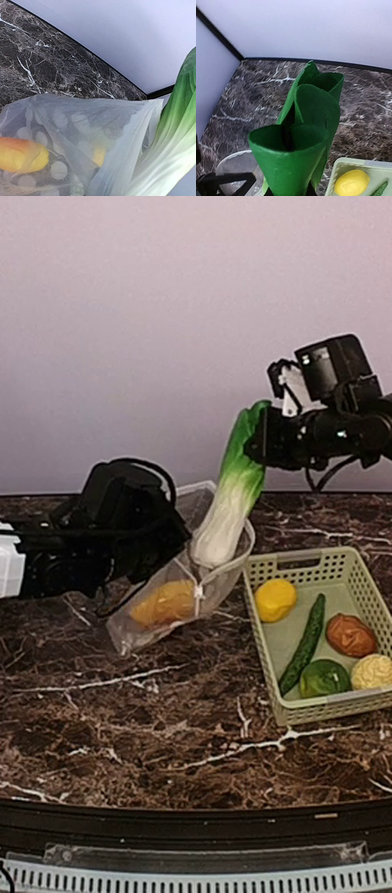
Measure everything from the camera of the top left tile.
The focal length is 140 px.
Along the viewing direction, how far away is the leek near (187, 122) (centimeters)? Its depth is about 10.7 centimeters.
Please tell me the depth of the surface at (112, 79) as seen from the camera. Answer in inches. The surface at (112, 79) sits about 21.4 inches away.
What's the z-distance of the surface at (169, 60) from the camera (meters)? Close to 0.554 meters.
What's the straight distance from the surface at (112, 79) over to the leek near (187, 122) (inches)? Approximately 17.6 inches.
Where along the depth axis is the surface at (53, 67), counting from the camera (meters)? Maybe 0.355 meters.
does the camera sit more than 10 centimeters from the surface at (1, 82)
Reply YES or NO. YES
